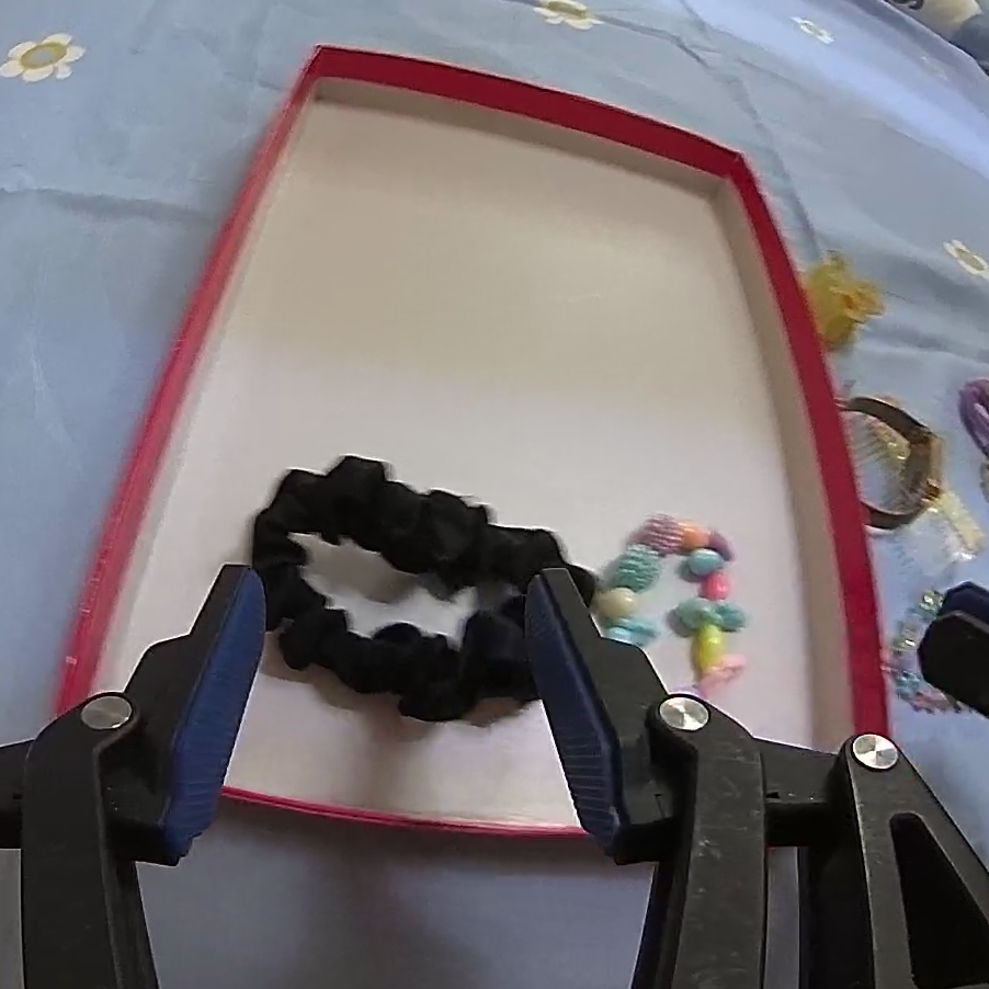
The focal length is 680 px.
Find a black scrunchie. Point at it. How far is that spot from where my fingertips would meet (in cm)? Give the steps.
Where the fingertips would meet: pixel (393, 589), depth: about 13.1 cm
Black scrunchie: pixel (440, 534), depth: about 16.2 cm
Ahead = object depth - fingertip depth = 16.2 - 13.1 = 3.1 cm
Right of the fingertips: about 1.1 cm
Down from the fingertips: about -0.5 cm
Total distance = sqrt(ahead^2 + right^2 + down^2) = sqrt(3.1^2 + 1.1^2 + (-0.5)^2) = 3.3 cm
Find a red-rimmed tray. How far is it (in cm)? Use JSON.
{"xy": [513, 292], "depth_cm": 24.0}
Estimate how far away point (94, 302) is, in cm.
20.9
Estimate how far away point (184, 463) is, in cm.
18.3
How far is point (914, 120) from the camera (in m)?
0.448
